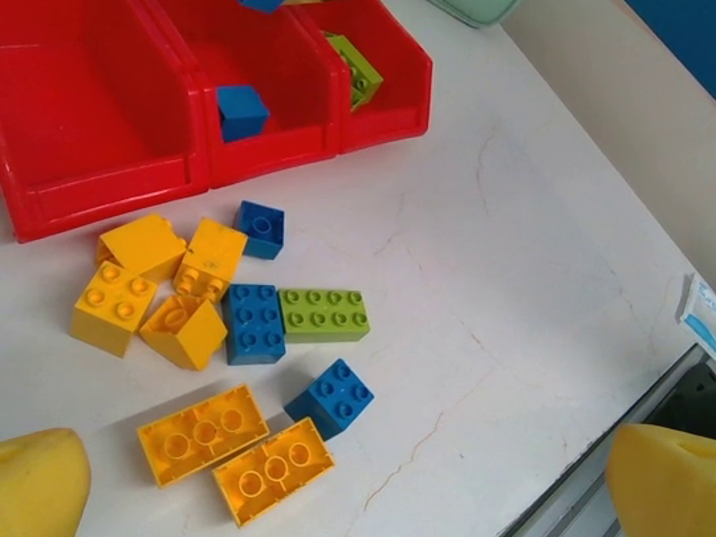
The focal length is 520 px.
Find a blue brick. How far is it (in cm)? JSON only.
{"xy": [334, 399], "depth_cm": 30.0}
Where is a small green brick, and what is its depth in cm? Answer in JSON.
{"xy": [317, 314], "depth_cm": 34.5}
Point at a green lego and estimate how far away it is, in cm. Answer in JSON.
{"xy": [367, 81], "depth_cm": 49.5}
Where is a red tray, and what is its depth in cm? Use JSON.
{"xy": [88, 55], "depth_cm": 39.5}
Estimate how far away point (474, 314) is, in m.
0.440
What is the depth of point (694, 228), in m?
0.727
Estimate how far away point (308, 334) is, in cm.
33.9
